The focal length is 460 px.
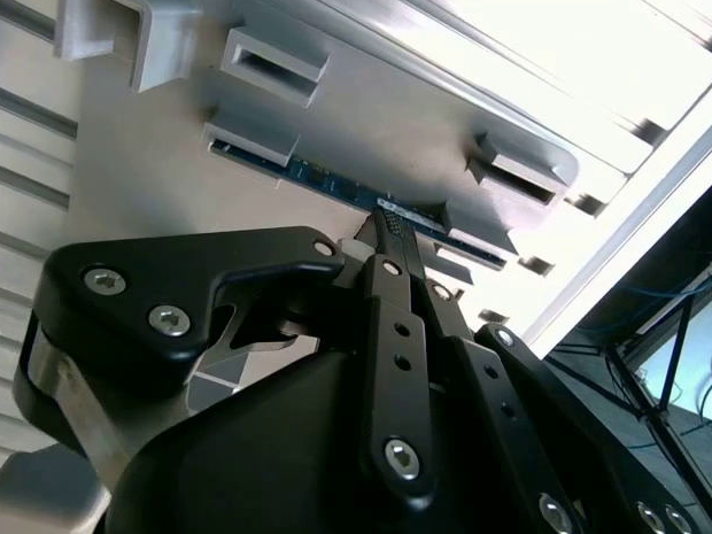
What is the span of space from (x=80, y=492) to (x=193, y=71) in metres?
0.159

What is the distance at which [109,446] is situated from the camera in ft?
0.225

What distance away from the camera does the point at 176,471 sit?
5.7 cm

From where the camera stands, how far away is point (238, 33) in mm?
160

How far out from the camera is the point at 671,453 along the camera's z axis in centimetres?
95.7

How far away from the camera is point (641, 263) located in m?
1.174

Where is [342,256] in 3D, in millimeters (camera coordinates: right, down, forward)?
(-3, -3, 120)

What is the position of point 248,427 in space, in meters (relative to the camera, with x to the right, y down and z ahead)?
(-0.016, 0.024, 0.068)

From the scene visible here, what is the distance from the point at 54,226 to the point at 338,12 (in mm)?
182

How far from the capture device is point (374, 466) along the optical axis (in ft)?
0.205

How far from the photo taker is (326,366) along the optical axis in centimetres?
8.7

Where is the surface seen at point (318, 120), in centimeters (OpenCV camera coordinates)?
(-1.6, -6.4, 19.8)

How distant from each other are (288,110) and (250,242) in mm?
110

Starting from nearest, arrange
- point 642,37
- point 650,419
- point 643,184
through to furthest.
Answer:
1. point 642,37
2. point 643,184
3. point 650,419

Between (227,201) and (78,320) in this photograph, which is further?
(227,201)

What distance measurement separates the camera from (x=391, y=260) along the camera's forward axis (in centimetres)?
12.9

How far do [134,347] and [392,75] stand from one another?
15.8cm

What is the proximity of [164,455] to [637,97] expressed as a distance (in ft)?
0.727

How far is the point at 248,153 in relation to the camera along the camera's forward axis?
0.186m

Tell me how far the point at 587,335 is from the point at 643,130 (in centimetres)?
122.2

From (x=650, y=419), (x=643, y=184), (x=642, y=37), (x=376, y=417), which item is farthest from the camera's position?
(x=650, y=419)

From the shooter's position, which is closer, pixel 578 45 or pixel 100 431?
pixel 100 431

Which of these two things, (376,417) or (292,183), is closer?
(376,417)
